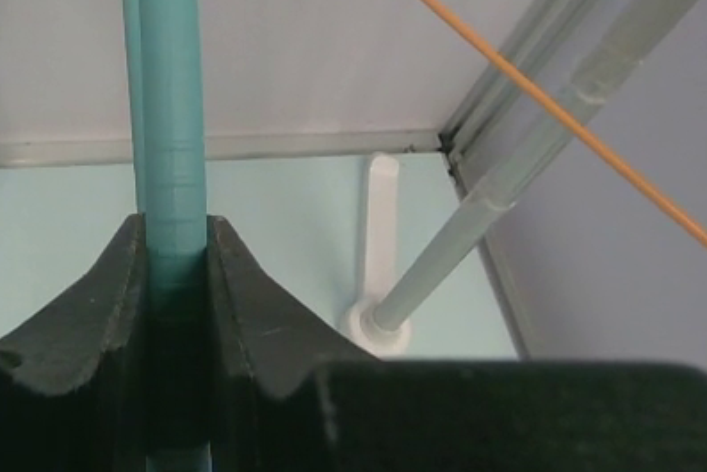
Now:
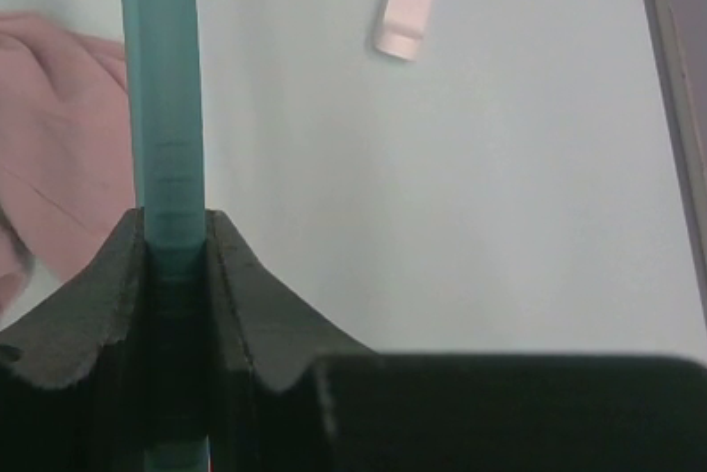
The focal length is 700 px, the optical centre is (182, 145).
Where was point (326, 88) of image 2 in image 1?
out of view
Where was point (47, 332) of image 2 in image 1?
on the gripper
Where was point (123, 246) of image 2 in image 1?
on the gripper
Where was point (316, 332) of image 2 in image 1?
on the gripper
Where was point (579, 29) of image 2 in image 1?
out of view
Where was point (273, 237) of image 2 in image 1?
out of view
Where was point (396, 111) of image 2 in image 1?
out of view
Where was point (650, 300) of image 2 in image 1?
out of view
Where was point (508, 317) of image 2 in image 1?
out of view
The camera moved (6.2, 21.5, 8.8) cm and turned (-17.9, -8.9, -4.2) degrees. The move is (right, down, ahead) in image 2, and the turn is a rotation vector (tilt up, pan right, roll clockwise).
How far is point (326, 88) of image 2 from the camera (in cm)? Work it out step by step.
In image 1: out of view, so can't triangulate
Depth ≈ 47.7 cm
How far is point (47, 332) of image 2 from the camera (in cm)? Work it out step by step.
In image 1: it moves with the camera, so can't triangulate
Depth ≈ 8.3 cm
